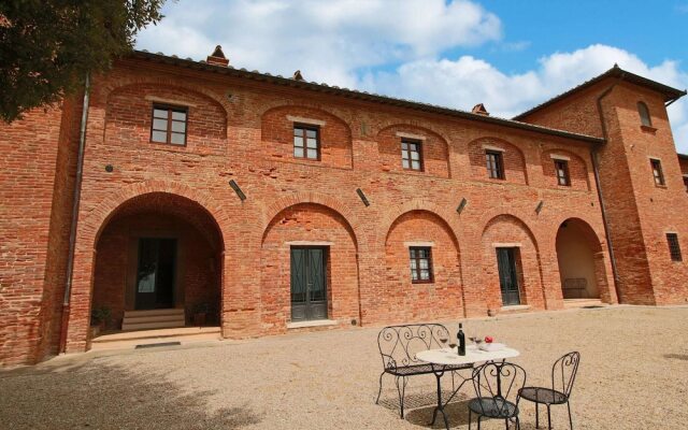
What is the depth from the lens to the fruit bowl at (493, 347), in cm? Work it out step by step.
Edges: (477, 346), (506, 347)
True size across the line of sight ≈ 35.1 cm
Size in the image = √((506 - 477)² + (347 - 346)²) = 29 px
Focal length ≈ 370 px
Depth = focal length · true size / size in the image = 370 · 35.1 / 29 = 447.8 cm
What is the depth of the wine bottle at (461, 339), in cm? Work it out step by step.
Edges: (460, 322), (461, 356)
True size across the line of sight ≈ 38.2 cm
Size in the image = √((461 - 460)² + (356 - 322)²) = 34 px
Depth = focal length · true size / size in the image = 370 · 38.2 / 34 = 415.7 cm
